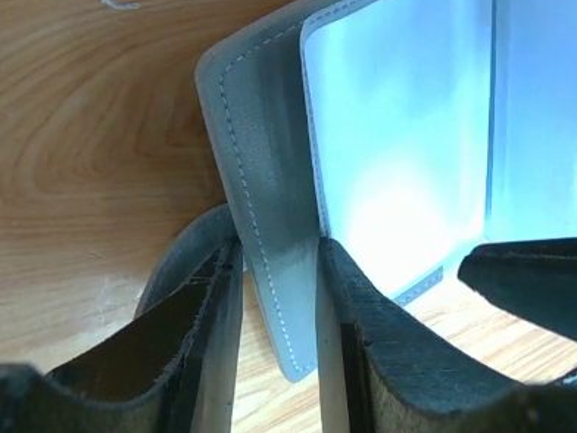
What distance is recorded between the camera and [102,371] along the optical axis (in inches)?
2.89

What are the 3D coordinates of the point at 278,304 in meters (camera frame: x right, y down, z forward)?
(-0.002, 0.021, 0.158)

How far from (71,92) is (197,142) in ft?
0.096

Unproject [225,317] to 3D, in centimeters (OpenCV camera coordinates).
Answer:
(-1.0, 1.6, 10.6)

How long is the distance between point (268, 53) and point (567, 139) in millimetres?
89

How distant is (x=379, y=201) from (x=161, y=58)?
64mm

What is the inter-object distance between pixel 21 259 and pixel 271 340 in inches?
2.69

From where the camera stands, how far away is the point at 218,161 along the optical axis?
12.6cm

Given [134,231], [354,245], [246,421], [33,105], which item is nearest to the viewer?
[33,105]

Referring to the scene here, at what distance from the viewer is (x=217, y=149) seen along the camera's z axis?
0.125 metres

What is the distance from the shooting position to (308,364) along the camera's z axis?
179 mm

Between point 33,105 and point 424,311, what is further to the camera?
point 424,311

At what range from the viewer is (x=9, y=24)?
0.102 metres

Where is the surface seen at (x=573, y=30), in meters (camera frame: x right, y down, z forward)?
(0.067, -0.044, 0.147)

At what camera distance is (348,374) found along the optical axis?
0.260ft

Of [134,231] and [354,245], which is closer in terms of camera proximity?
[134,231]

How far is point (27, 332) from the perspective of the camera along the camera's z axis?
13.3 cm

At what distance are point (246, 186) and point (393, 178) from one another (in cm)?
4.1

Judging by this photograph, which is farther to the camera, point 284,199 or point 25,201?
point 284,199

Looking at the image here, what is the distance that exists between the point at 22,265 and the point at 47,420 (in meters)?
0.099

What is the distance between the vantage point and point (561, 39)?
5.85 inches

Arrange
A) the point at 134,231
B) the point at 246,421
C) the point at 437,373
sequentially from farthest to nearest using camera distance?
the point at 246,421, the point at 134,231, the point at 437,373

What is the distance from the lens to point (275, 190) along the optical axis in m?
0.138
